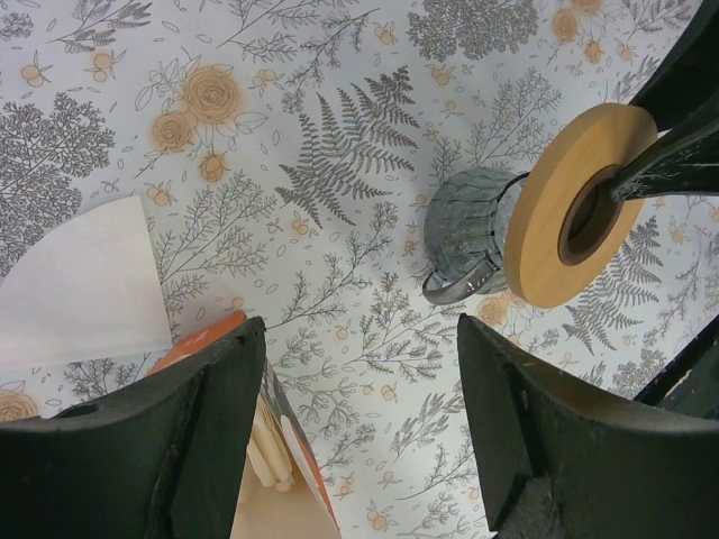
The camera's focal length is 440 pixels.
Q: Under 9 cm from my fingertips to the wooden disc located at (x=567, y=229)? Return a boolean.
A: False
